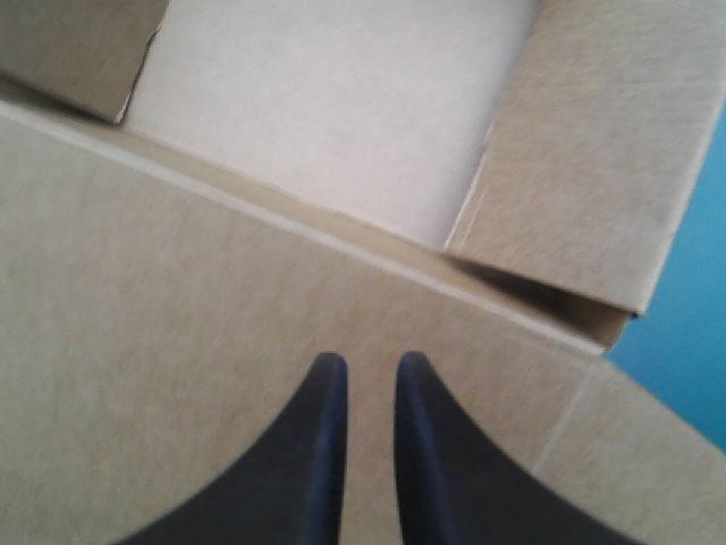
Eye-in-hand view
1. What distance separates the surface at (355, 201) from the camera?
312 millimeters
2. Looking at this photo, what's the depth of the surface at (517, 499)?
69 millimeters
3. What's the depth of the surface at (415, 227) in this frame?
308 millimeters
